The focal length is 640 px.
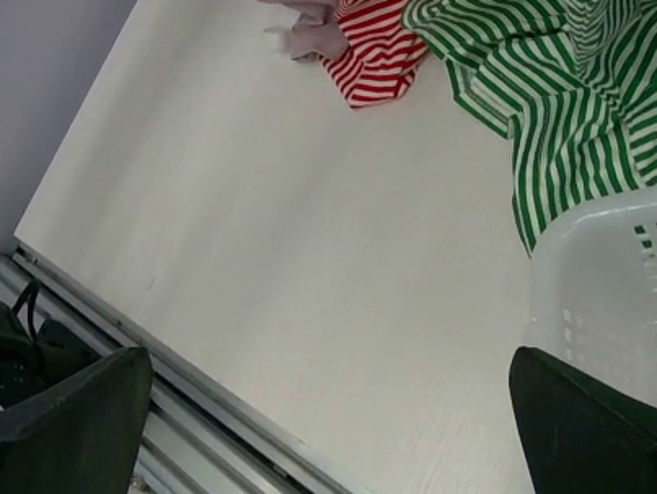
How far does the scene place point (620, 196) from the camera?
314 mm

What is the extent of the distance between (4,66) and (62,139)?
112 mm

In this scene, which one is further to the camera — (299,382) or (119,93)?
(119,93)

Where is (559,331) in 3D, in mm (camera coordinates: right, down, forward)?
(115, 42, 313)

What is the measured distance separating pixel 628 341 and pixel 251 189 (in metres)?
0.359

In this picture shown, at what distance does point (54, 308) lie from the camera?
71.4 centimetres

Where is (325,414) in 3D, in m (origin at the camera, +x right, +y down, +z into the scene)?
(-0.002, 0.128, 0.482)

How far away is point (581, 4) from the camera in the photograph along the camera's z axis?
270mm

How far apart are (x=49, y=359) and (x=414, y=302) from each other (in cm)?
34.2

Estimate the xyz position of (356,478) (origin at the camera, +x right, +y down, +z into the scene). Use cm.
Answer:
(2.0, 16.7, 45.2)

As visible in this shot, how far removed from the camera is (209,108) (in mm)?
678

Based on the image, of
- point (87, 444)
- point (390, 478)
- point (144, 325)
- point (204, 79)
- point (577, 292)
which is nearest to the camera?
point (87, 444)

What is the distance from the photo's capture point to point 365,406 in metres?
0.467

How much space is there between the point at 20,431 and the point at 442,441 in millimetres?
371

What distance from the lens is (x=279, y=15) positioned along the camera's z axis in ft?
2.153

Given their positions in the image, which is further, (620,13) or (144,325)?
(144,325)

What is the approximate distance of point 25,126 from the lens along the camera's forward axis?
82.1 cm

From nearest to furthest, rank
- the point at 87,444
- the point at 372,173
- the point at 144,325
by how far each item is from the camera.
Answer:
the point at 87,444, the point at 372,173, the point at 144,325

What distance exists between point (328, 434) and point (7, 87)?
60.8 centimetres

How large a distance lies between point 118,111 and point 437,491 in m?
0.578

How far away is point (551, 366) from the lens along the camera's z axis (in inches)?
4.88

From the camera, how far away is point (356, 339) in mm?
490

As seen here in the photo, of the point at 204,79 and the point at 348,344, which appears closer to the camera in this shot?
the point at 348,344
